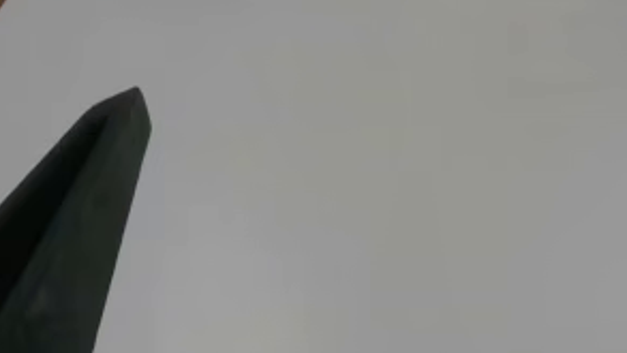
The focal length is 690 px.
1. Depth estimate for the spot at <307, 78>, please.
36.6 centimetres
2. How far into the scene is the spot at <345, 105>, counting from the camera?
34.7 centimetres
3. What distance is the spot at <249, 328> from the camera at?
26.5 centimetres
4. How far is it from the spot at <249, 328> over to the spot at <131, 345>?
4.5 centimetres
